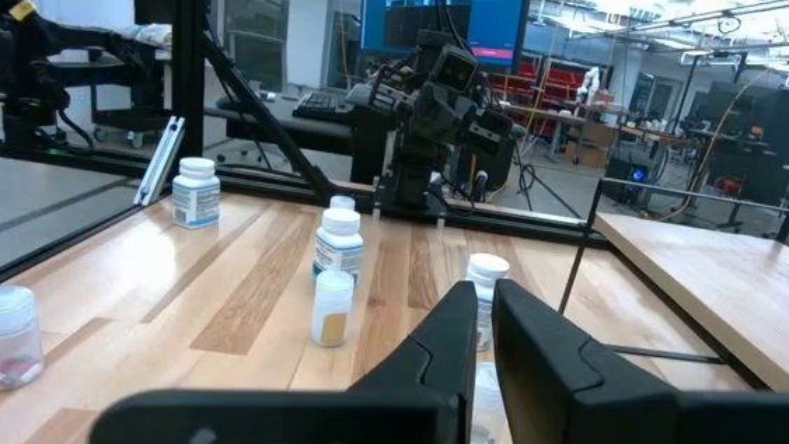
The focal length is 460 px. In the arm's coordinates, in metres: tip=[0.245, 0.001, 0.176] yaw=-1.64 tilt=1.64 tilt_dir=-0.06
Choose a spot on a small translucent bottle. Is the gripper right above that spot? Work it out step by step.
Small translucent bottle: pixel (14, 336)
Spot straight below the gripper: below the picture
Offset right in the picture ≈ -0.246 m
Offset up in the picture ≈ 0.142 m
Picture right, in the arm's axes = (cos(yaw), sin(yaw)) = (cos(-1.64), sin(-1.64)) = (-0.069, -0.998)
Picture up, in the arm's axes = (-sin(yaw), cos(yaw)) = (0.998, -0.069)
Move = offset right × picture right + offset up × picture up = -0.246 × (-0.069, -0.998) + 0.142 × (0.998, -0.069) = (0.159, 0.236) m
Target = tip + move = (0.245, 0.001) + (0.159, 0.236) = (0.404, 0.237) m
Distance to move = √(0.159² + 0.236²) = 0.285 m
Lined up (within 0.02 m)? 0.285 ≥ 0.02, so no
